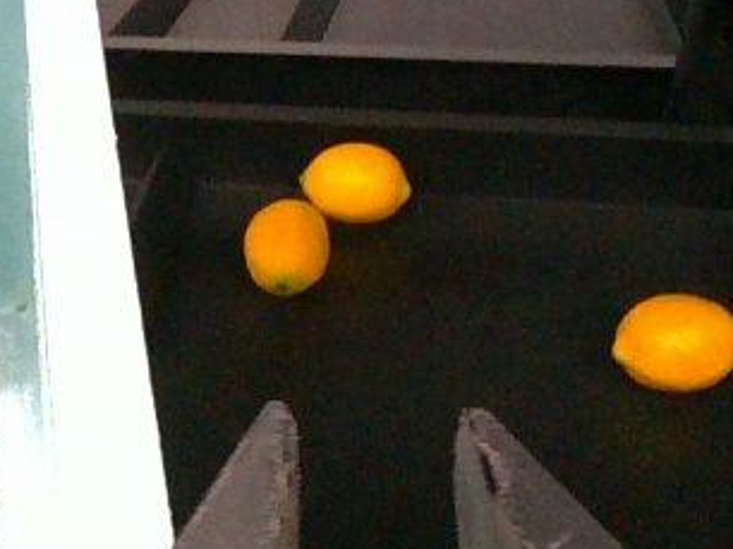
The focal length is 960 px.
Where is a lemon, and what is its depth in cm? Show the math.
Pixel: (676, 341)
Endpoints: (677, 293), (677, 391)
Span in the image = 391 - 293 = 98 px
Actual span: about 6.9 cm
Depth = focal length * actual span / span in the image = 960 * 6.9 / 98 = 67.6 cm
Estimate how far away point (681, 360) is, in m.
0.646
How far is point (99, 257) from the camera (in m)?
0.187
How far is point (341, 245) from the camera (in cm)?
80.5
